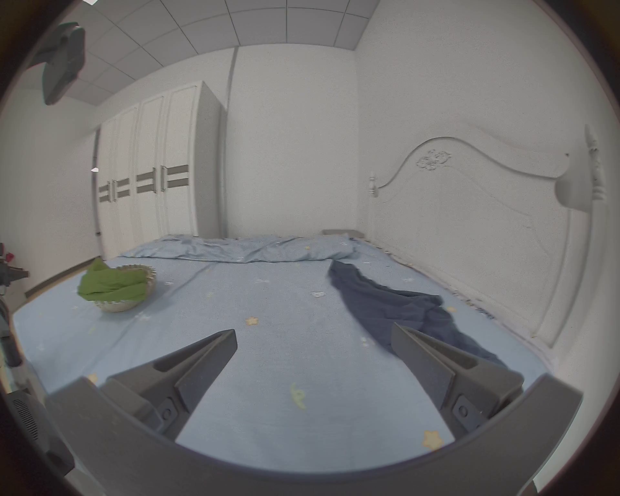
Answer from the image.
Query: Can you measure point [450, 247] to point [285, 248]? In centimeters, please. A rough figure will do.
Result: ~80 centimeters
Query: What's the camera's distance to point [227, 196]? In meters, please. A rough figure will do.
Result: ~1.76 meters
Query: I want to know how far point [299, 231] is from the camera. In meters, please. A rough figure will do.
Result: ~1.90 meters
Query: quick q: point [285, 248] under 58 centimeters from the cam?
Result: No
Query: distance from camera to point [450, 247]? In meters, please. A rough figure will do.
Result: ~0.57 meters
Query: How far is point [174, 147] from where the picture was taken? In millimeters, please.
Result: ~1113 millimeters
